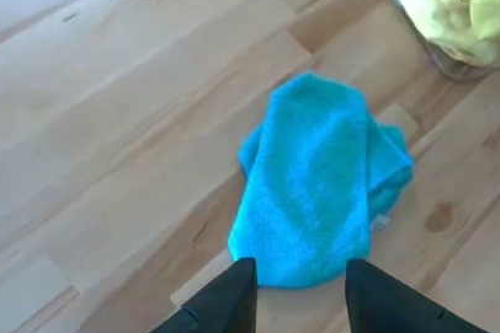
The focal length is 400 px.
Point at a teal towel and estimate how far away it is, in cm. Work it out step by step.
Position in the image: (325, 161)
Opposite edges: (240, 150), (370, 223)
Apparent size = √((370 - 240)² + (223 - 150)²) = 149 px
Actual size ≈ 12.5 cm
Distance from the camera = focal length × actual size / apparent size = 400 × 12.5 / 149 = 33.6 cm
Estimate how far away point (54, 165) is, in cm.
32.6
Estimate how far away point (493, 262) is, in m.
0.361
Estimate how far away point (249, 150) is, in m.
0.340
